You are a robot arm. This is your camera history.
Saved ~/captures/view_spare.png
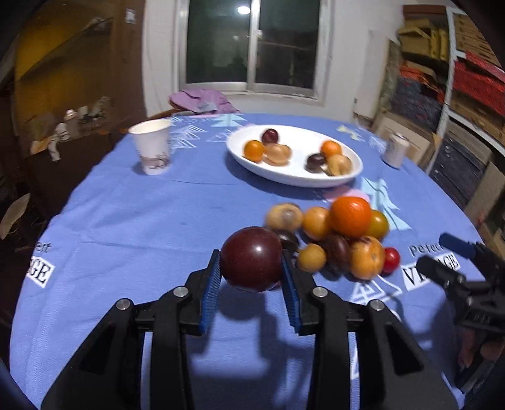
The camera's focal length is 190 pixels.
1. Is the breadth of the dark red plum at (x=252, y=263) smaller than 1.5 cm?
no
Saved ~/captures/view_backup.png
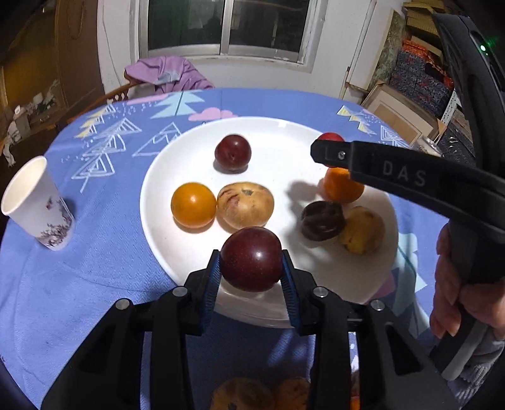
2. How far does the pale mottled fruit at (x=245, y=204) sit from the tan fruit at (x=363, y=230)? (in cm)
10.0
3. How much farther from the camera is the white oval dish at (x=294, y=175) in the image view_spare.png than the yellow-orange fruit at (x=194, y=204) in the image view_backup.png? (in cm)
10.6
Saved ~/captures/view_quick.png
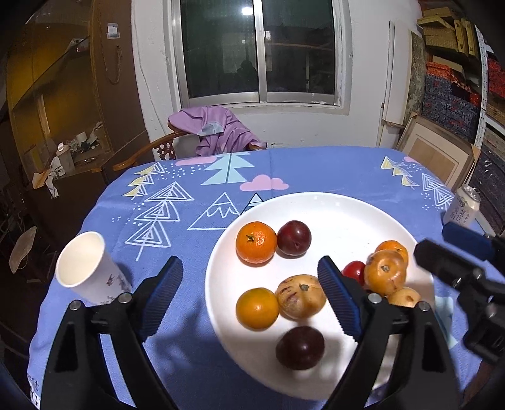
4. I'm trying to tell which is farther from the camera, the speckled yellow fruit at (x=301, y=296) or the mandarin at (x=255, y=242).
mandarin
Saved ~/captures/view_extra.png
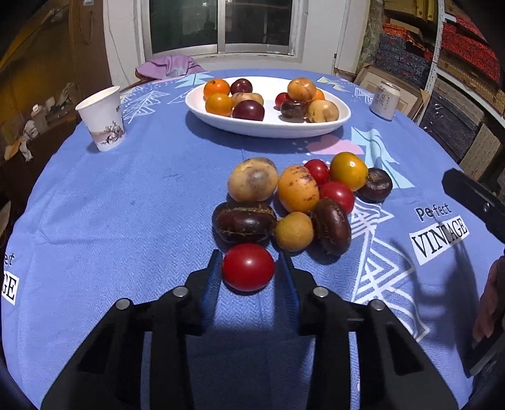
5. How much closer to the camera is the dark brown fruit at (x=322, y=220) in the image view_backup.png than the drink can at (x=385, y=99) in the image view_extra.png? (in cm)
16.4
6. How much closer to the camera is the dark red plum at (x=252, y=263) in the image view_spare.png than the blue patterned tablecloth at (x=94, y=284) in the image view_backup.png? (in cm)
2.3
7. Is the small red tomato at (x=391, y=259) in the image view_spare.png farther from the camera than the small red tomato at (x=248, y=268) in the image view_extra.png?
yes
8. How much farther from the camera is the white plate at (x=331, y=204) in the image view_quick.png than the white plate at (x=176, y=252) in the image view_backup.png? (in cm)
13.1
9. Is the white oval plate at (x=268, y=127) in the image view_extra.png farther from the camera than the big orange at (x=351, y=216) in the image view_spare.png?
yes
